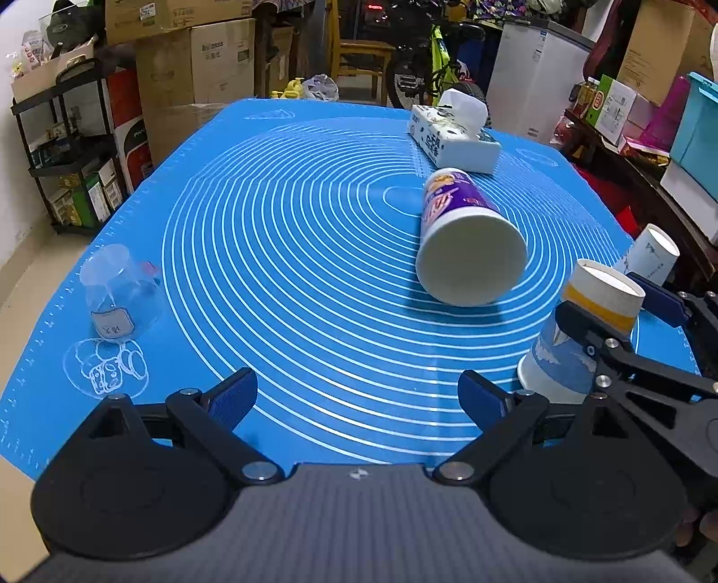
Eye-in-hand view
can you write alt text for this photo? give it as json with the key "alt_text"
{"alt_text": "a black robot gripper over a blue table with white curved lines, with several cups on it and a cluttered room behind"}
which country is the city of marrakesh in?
morocco
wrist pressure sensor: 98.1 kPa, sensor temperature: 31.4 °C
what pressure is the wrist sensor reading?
the wrist sensor is reading 98.1 kPa.
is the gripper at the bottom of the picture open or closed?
it's open
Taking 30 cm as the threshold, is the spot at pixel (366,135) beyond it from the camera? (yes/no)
yes
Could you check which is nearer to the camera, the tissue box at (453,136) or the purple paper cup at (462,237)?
the purple paper cup
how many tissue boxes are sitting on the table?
there's one tissue box on the table.
